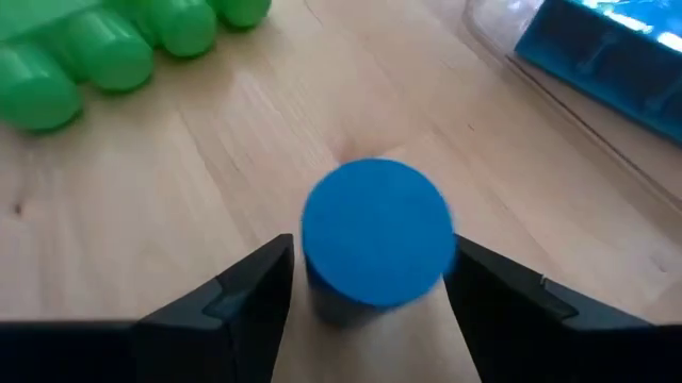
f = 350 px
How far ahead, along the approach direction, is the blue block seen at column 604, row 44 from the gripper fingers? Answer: 6.2 cm
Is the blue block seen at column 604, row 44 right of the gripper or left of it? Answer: right
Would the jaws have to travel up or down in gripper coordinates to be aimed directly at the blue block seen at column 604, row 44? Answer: up
